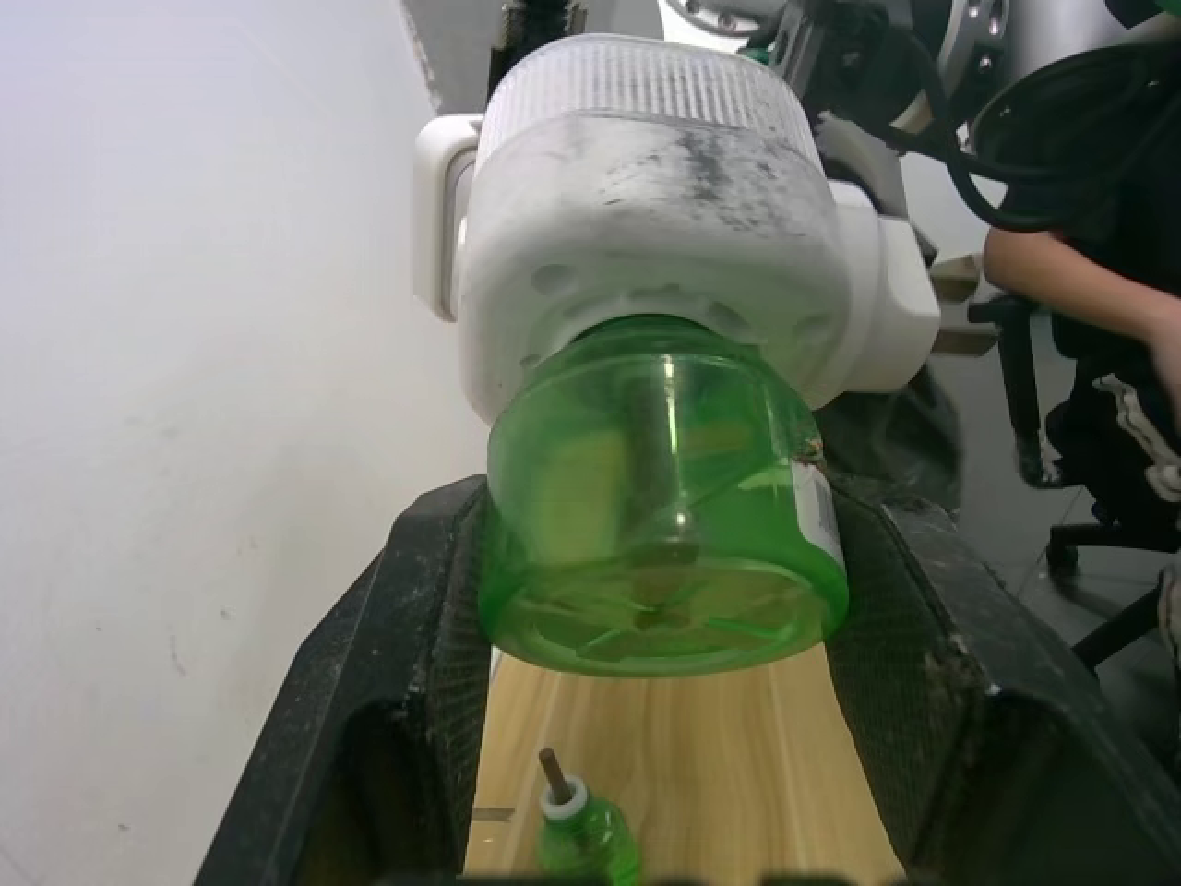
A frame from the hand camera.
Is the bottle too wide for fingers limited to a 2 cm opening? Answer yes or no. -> yes
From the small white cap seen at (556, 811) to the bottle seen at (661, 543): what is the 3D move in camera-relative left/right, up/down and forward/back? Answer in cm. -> 1.8 cm right, 15.6 cm up and 24.9 cm back
